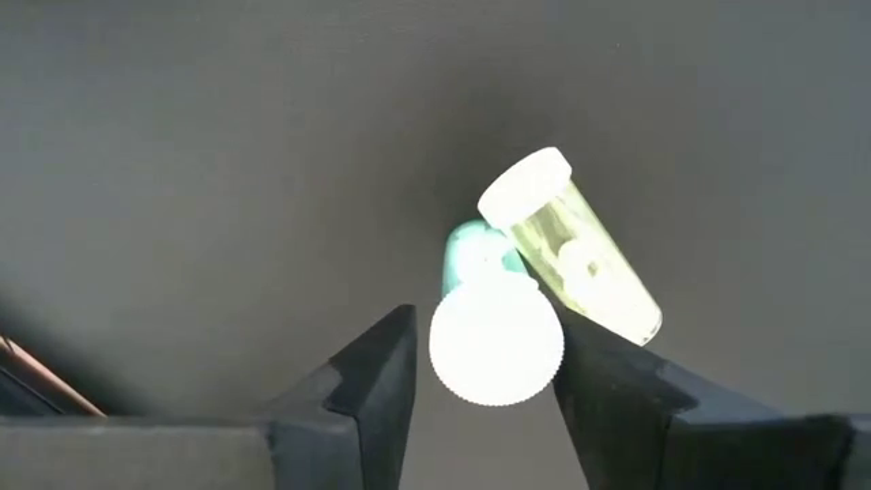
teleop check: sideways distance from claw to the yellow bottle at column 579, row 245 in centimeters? About 3.0cm to the right.
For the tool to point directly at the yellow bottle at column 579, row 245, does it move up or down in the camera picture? Go up to aim at the yellow bottle at column 579, row 245.
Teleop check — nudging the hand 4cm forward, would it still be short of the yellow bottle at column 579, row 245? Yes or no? no
